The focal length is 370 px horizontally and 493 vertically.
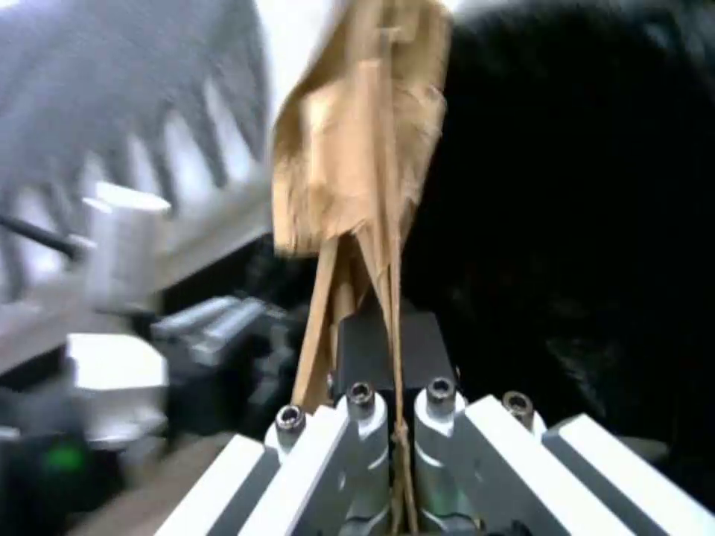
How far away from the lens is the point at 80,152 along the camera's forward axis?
0.38 metres

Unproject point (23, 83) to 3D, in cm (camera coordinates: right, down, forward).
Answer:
(-33.1, -13.5, 36.3)

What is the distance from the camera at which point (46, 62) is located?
1.199ft

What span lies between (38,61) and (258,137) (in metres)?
0.22

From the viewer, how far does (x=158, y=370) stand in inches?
6.84

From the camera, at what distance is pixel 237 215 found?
0.45 m

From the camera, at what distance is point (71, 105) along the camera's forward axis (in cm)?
37.3

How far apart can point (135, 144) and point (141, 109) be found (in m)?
0.03

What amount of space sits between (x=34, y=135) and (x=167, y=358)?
1.083ft

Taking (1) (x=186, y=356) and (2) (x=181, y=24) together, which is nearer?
(1) (x=186, y=356)

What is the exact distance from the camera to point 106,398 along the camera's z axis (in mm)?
157

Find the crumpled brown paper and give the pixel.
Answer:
(357,142)

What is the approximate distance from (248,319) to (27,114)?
0.34 meters

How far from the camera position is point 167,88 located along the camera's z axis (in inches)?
15.35

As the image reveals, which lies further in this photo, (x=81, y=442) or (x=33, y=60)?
(x=33, y=60)

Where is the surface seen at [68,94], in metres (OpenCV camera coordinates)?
(-0.294, -0.129, 0.371)

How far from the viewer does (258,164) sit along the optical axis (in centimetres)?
42.8
